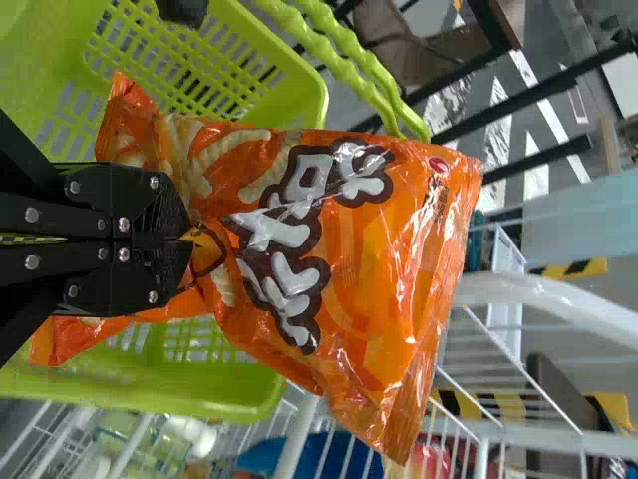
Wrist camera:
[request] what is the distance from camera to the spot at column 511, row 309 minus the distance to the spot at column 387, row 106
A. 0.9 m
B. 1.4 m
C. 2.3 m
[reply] B
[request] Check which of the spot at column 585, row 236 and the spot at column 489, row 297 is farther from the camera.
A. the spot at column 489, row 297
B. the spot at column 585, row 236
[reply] B
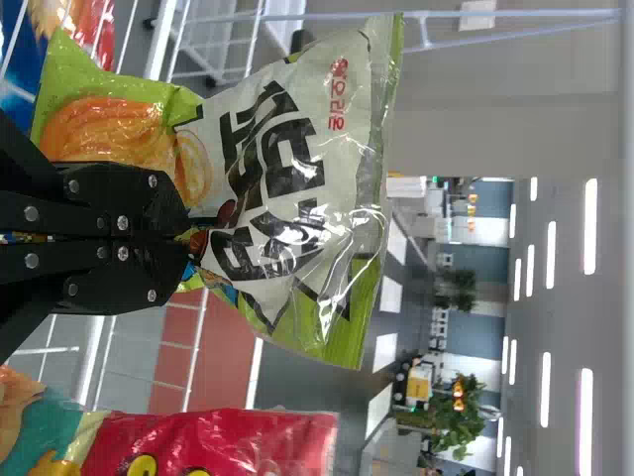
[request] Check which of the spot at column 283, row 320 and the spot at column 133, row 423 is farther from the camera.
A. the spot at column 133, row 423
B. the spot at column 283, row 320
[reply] A
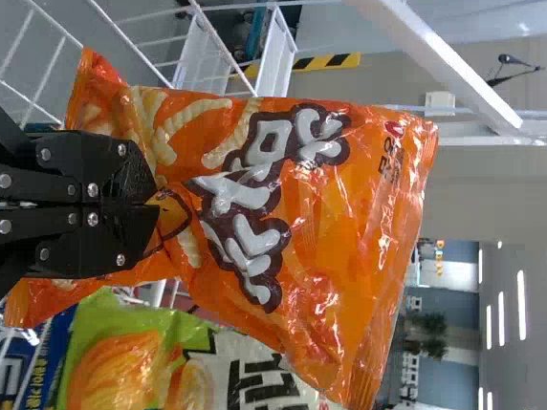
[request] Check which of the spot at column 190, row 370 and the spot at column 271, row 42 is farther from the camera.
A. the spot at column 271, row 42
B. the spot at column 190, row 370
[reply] A
